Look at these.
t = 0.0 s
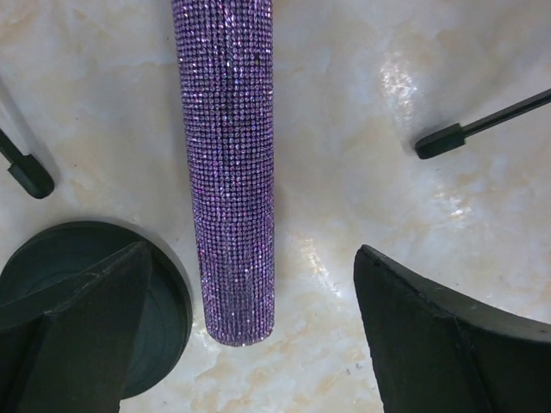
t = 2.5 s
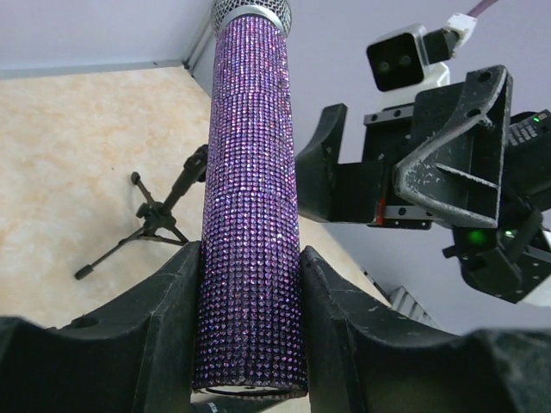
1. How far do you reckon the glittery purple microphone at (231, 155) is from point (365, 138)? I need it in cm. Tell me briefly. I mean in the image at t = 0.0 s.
Estimated: 7.5 centimeters.
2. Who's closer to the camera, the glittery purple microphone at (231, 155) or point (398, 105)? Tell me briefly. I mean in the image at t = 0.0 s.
The glittery purple microphone at (231, 155).
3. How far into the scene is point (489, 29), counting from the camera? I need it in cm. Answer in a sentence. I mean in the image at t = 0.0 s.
It's 17.9 centimeters away.
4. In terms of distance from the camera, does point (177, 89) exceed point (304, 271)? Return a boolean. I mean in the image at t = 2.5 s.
true
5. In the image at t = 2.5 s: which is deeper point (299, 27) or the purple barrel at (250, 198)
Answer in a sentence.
Point (299, 27) is further.
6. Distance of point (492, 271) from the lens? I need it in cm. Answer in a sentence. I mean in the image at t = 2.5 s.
It's about 33.2 centimeters away.
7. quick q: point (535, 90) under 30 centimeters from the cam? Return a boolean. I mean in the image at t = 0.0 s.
true
